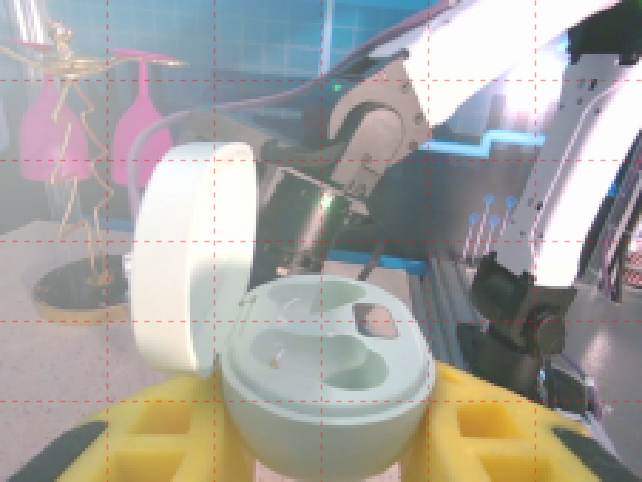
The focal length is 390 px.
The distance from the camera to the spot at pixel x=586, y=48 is 31.7 centimetres.
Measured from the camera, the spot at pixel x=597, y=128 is 30.6 centimetres away.
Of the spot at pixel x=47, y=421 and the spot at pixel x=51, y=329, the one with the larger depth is the spot at pixel x=51, y=329.
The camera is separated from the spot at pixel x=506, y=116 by 62.1 centimetres.
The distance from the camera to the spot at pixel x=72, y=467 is 5.2 centimetres.
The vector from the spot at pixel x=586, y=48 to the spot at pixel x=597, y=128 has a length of 6.9 centimetres.
